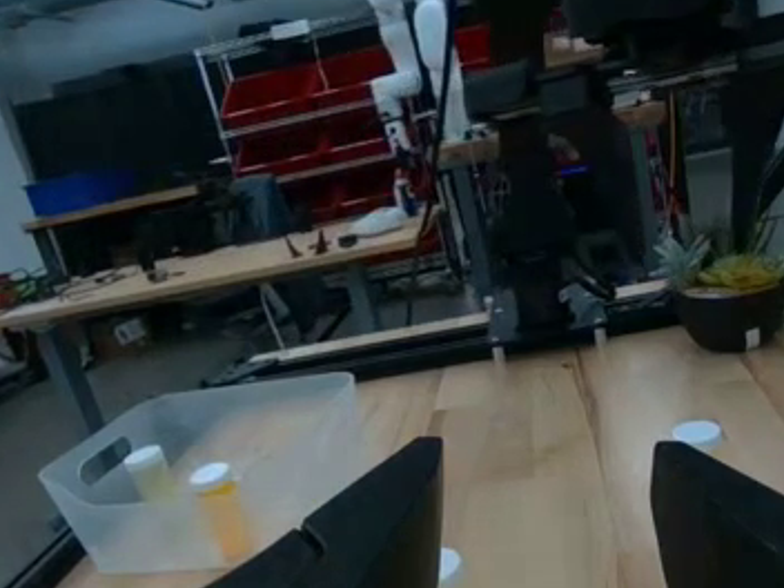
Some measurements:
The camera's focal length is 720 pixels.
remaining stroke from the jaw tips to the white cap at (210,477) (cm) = 31.2
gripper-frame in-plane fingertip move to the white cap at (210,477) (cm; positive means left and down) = [19.5, 17.8]
